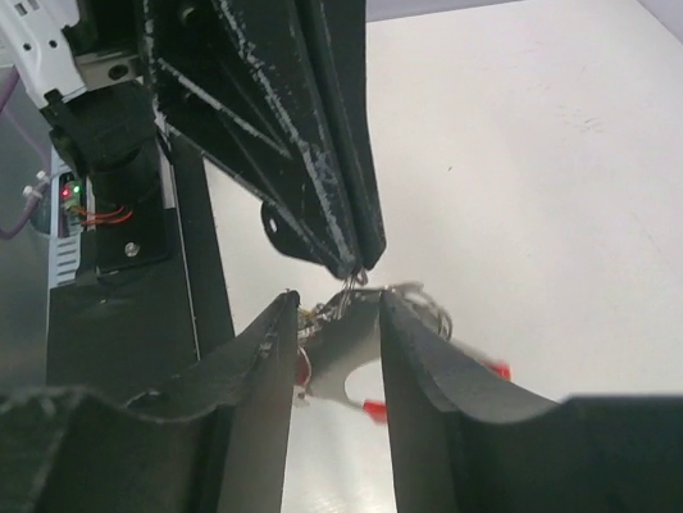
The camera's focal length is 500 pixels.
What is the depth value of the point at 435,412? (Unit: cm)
About 6.9 cm from the camera.

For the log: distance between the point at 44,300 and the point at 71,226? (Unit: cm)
That's roughly 8.6 cm.

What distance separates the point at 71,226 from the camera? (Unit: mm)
Approximately 514 mm.

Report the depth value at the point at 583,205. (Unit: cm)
Roughly 55.3 cm.

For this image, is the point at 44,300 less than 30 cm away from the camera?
nope

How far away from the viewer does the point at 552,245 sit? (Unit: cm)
It's roughly 52.3 cm from the lens.

